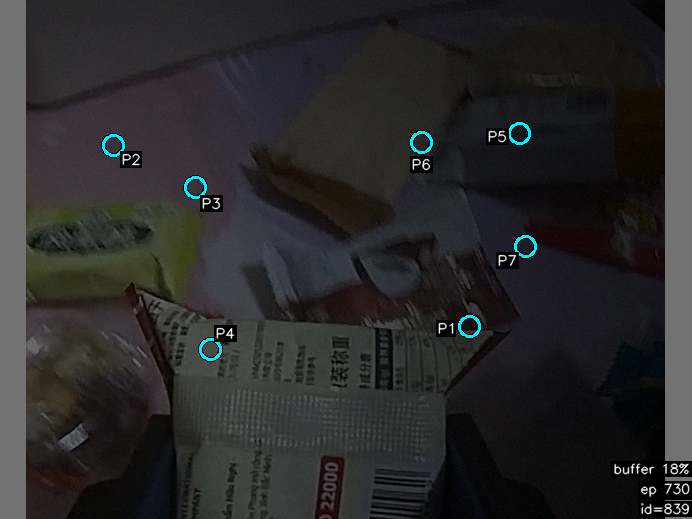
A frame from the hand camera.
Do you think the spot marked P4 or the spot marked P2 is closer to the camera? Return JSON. {"result": "spot marked P4"}
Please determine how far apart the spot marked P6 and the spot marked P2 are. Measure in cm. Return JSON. {"result_cm": 13.3}
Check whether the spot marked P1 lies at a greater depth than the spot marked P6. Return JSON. {"result": false}
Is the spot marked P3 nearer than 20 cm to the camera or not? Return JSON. {"result": false}
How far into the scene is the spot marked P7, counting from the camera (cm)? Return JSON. {"result_cm": 23.5}
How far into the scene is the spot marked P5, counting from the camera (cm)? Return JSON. {"result_cm": 22.9}
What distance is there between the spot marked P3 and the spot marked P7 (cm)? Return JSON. {"result_cm": 13.4}
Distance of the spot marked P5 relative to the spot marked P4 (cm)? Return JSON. {"result_cm": 16.5}
